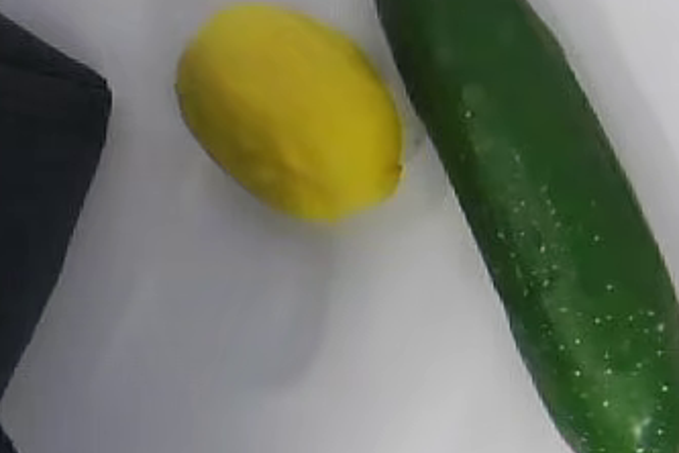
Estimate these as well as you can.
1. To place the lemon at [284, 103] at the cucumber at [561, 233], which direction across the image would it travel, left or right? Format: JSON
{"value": "right"}
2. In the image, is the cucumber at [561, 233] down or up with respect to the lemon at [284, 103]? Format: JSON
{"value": "down"}
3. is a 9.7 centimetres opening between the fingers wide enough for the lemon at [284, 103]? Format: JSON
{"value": true}
